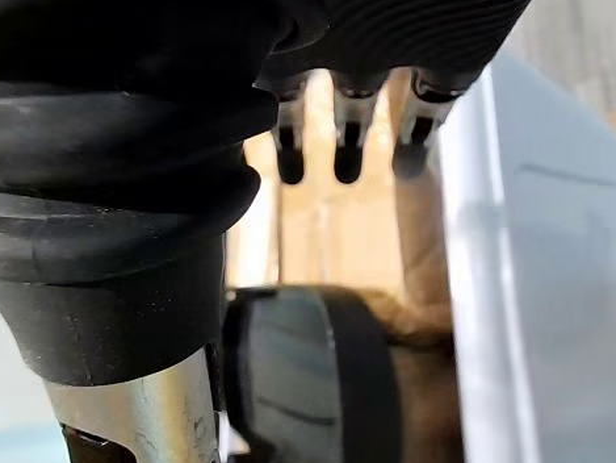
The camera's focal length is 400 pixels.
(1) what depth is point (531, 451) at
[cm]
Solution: 28.6
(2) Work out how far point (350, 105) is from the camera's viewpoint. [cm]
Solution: 14.0
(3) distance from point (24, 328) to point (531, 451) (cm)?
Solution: 32.7
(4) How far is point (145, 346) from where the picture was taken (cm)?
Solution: 7.7
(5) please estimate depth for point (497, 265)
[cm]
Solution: 30.3
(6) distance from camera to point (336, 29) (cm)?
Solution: 9.0
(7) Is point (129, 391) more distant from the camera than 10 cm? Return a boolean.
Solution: false
